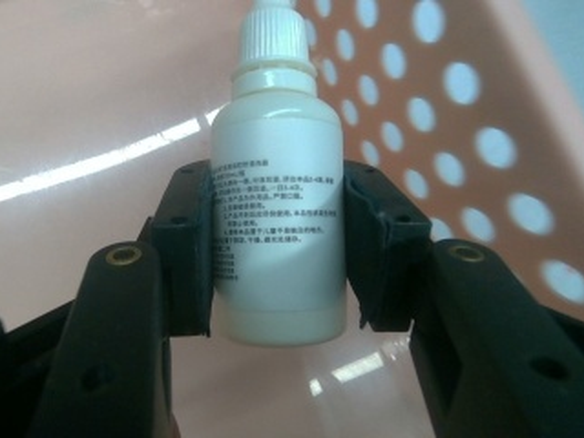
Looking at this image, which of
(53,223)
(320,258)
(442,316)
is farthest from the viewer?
(53,223)

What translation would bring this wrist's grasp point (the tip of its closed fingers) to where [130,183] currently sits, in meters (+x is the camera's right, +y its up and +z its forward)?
(-0.052, 0.008, 0.029)

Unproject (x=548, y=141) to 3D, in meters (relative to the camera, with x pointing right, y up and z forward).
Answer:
(0.046, 0.014, 0.075)

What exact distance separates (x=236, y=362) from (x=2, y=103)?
125 millimetres

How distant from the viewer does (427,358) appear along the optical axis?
0.08 meters

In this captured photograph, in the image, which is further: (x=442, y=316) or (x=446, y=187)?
(x=446, y=187)

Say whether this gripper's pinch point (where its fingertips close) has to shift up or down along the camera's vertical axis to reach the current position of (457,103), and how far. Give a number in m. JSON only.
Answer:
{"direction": "up", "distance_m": 0.021}

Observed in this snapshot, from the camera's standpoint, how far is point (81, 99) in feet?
0.45

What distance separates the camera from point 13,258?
127 mm

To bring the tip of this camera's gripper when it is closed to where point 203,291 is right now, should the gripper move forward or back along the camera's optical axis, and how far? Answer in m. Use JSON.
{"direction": "back", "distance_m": 0.025}

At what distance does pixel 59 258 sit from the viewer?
0.13 meters

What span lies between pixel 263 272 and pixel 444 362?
0.135 ft

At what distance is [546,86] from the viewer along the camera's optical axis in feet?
0.24

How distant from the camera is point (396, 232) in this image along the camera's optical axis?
81 mm

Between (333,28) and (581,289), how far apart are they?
0.297 feet

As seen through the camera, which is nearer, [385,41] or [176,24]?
[385,41]

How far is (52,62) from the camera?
0.450 ft

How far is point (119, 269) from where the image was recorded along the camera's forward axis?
0.230ft

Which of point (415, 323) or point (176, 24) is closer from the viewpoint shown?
point (415, 323)

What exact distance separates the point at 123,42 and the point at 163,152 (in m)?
0.04

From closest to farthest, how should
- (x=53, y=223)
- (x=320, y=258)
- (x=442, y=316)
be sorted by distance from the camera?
(x=442, y=316)
(x=320, y=258)
(x=53, y=223)

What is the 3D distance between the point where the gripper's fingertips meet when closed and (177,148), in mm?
54

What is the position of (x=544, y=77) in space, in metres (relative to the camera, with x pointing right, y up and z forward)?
(0.044, 0.025, 0.074)

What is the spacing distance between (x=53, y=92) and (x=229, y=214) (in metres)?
0.09

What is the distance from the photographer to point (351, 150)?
0.14 m

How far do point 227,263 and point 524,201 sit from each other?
66mm

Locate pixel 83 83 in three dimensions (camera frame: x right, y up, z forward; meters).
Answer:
(-0.077, 0.050, 0.138)
